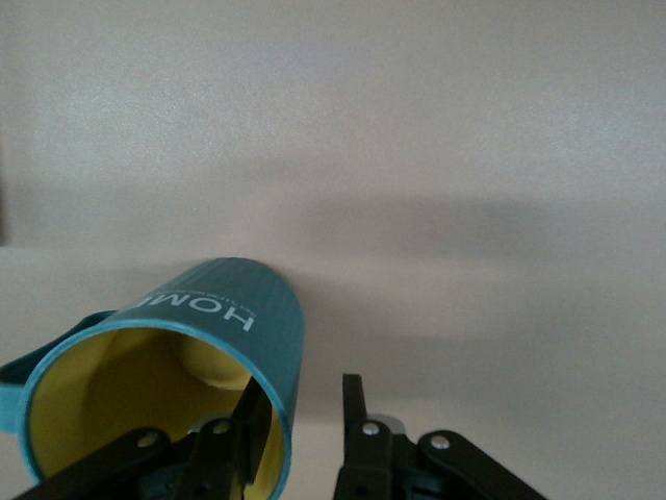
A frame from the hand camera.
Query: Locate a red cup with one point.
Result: red cup not visible
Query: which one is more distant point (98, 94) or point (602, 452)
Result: point (602, 452)
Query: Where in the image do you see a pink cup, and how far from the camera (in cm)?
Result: not in frame
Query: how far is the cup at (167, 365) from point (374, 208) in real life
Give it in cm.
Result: 13.3 centimetres
